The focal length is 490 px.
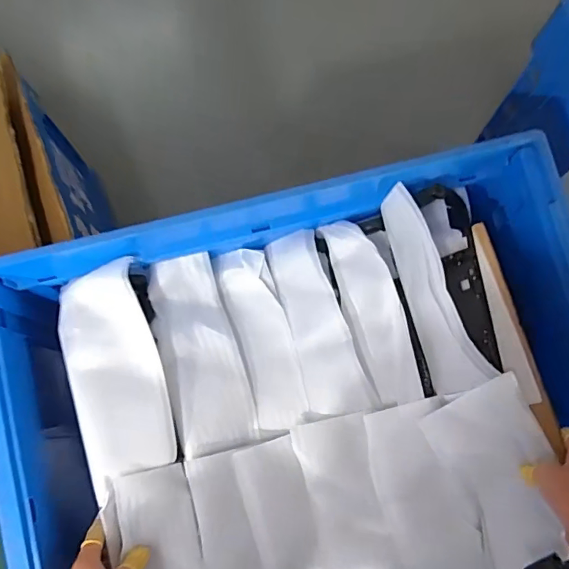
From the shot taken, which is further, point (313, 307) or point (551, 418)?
point (313, 307)

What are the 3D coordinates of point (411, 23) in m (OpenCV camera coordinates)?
(0.458, -0.912, 1.924)

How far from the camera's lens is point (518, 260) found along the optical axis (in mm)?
584

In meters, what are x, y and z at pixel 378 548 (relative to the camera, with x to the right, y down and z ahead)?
(0.104, 0.293, 0.500)

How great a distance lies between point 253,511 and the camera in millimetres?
525

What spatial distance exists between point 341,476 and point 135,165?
1316 mm

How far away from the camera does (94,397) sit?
508 mm

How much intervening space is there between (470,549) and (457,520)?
0.031 meters

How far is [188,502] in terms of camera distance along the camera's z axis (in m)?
0.507

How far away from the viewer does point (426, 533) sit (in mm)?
492

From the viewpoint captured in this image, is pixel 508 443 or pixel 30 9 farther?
pixel 30 9

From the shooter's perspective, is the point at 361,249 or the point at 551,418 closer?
the point at 551,418

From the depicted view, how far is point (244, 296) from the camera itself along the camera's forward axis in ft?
2.022

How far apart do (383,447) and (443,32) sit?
1.801 metres

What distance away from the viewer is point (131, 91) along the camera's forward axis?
161.7 cm

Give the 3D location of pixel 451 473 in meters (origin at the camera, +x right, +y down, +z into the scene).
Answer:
(0.183, 0.208, 0.506)

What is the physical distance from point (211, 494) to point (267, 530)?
3.02 inches

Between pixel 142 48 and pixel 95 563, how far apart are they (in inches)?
60.09

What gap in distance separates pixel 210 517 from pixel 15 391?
0.241m

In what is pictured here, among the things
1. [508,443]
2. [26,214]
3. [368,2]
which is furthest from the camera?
[368,2]

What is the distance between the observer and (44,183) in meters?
0.862

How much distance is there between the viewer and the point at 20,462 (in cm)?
45.2

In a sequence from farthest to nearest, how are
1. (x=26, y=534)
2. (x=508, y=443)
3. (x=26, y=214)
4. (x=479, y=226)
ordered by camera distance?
(x=26, y=214) → (x=479, y=226) → (x=508, y=443) → (x=26, y=534)
